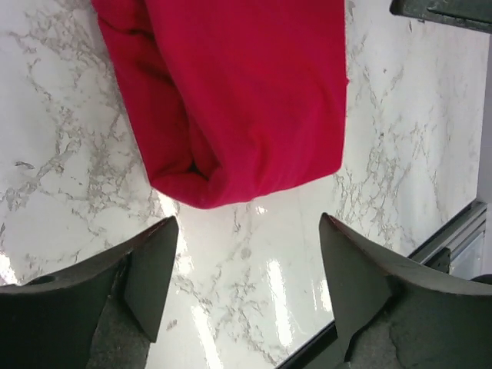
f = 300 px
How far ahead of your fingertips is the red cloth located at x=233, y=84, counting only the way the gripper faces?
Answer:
10.7 cm.
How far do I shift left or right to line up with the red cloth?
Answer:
Left 1.0 cm.
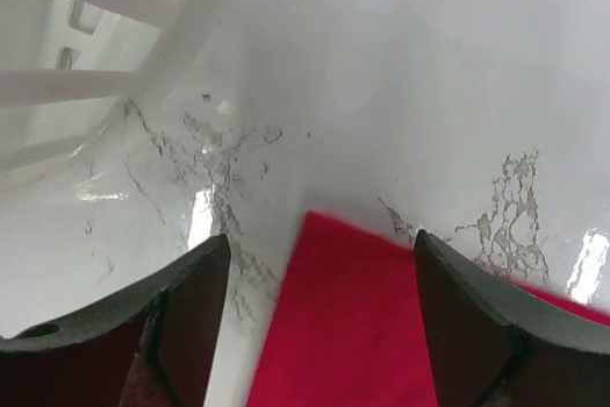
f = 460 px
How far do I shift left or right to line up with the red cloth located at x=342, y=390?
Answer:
Right 0.9 cm.
